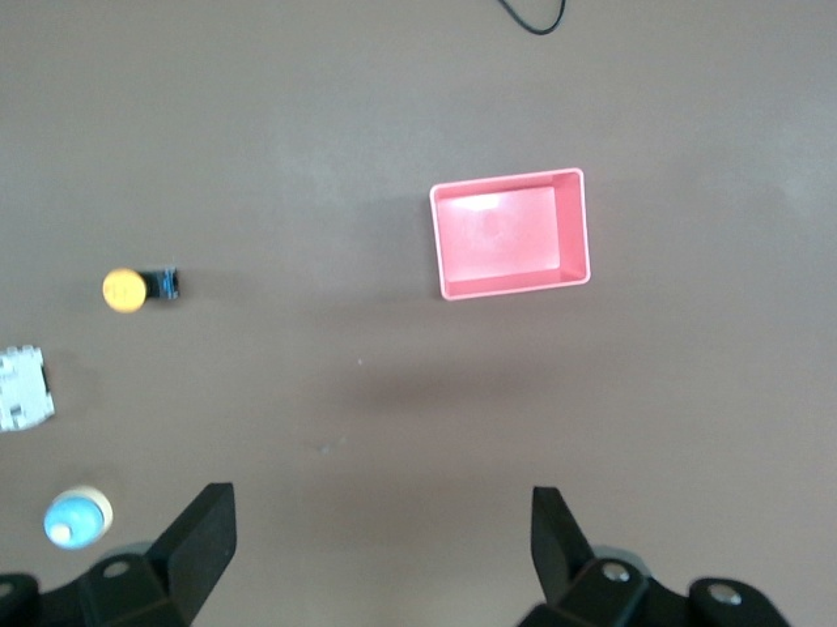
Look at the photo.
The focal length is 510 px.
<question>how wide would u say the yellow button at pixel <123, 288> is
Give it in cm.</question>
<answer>Approximately 3.9 centimeters</answer>
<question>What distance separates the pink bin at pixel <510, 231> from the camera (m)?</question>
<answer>Approximately 0.539 meters</answer>
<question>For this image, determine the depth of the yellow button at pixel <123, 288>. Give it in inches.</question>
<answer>Approximately 18.5 inches</answer>
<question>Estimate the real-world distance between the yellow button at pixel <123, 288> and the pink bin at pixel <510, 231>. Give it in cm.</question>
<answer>Approximately 38.5 centimeters</answer>
